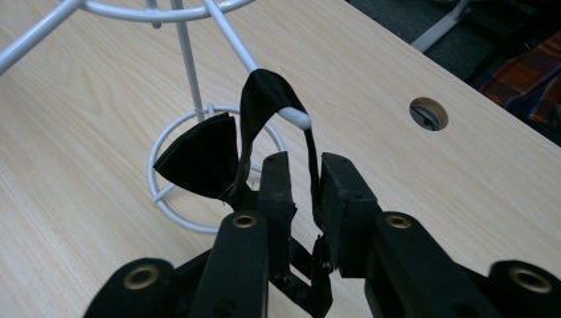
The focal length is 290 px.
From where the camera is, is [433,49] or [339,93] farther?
[433,49]

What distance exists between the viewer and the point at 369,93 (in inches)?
13.90

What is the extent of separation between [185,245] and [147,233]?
0.119 feet

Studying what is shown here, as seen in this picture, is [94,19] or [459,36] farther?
[459,36]

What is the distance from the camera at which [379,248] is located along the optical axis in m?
0.068

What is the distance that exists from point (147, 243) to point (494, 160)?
379mm

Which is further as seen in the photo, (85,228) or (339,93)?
(339,93)

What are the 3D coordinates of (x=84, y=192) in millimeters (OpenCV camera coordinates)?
(-182, 32, 266)

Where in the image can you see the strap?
(311, 172)

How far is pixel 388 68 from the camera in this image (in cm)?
37.5

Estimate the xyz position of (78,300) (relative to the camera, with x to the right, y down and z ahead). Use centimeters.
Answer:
(-16.2, 11.4, 22.9)

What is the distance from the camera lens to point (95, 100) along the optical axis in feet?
1.013

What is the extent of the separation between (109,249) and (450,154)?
0.362 metres

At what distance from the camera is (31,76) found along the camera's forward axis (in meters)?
0.313

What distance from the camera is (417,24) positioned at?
1340 mm

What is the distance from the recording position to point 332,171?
9.2cm

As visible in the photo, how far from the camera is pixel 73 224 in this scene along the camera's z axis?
25.3 cm

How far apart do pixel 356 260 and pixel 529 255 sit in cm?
31.4
